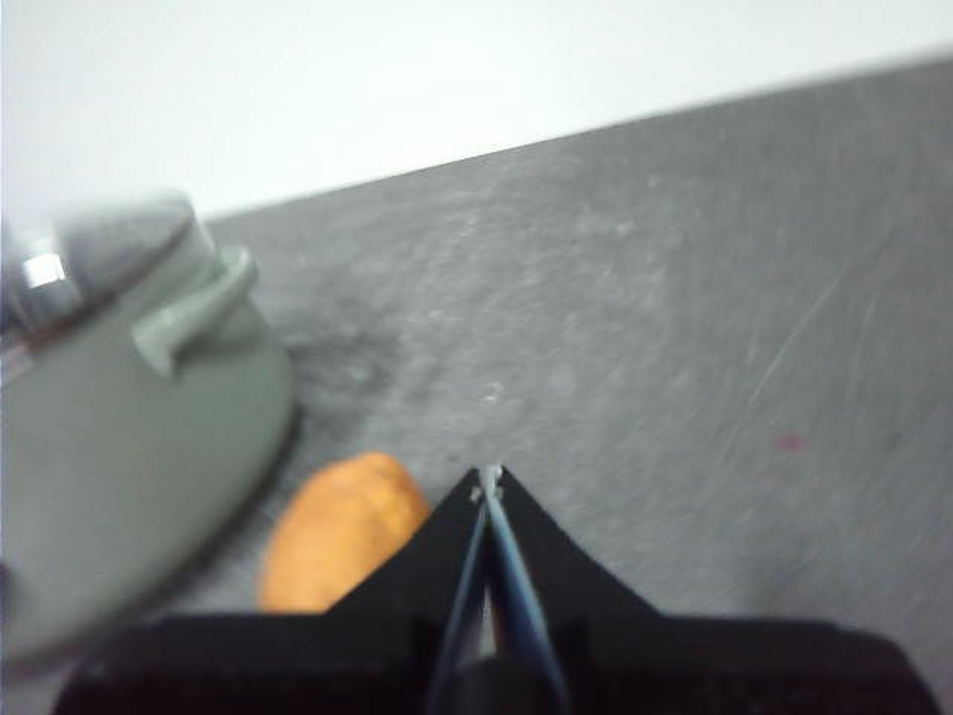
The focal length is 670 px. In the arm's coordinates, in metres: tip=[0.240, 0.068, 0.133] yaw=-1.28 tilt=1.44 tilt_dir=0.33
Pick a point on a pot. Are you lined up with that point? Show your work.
Pot: pixel (127, 419)
Where the gripper would land if it went straight down: below the image
Gap right in the image: about -0.172 m
Gap up in the image: about 0.138 m
Image right, in the arm's axes = (cos(yaw), sin(yaw)) = (cos(-1.28), sin(-1.28)) = (0.287, -0.958)
Image up, in the arm's axes = (-sin(yaw), cos(yaw)) = (0.958, 0.287)
Move = gap right * image right + gap up * image up = -0.172 * (0.287, -0.958) + 0.138 * (0.958, 0.287) = (0.083, 0.204) m
New position = tip + move = (0.240, 0.068) + (0.083, 0.204) = (0.323, 0.272) m
Length of the move = sqrt(0.083^2 + 0.204^2) = 0.220 m
Lined up (within 0.02 m)? 0.220 >= 0.02, so no
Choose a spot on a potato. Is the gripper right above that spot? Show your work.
Potato: pixel (340, 528)
Where the gripper would land if it went straight down: below the image
Gap right in the image: about -0.080 m
Gap up in the image: about 0.084 m
Image right, in the arm's axes = (cos(yaw), sin(yaw)) = (cos(-1.28), sin(-1.28)) = (0.287, -0.958)
Image up, in the arm's axes = (-sin(yaw), cos(yaw)) = (0.958, 0.287)
Move = gap right * image right + gap up * image up = -0.080 * (0.287, -0.958) + 0.084 * (0.958, 0.287) = (0.058, 0.101) m
New position = tip + move = (0.240, 0.068) + (0.058, 0.101) = (0.298, 0.169) m
Length of the move = sqrt(0.058^2 + 0.101^2) = 0.116 m
Lined up (within 0.02 m)? 0.116 >= 0.02, so no
